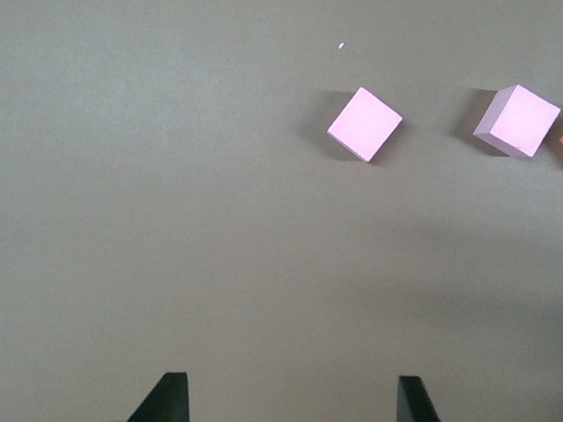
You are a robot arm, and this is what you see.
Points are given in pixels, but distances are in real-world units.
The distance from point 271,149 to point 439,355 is thirty-six centimetres.
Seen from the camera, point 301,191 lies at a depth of sixty-one centimetres.
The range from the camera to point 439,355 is sixty-three centimetres.
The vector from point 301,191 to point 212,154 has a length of twelve centimetres.
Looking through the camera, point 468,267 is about sixty-one centimetres away.
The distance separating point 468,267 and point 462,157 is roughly fifteen centimetres.
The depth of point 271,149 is sixty-one centimetres.
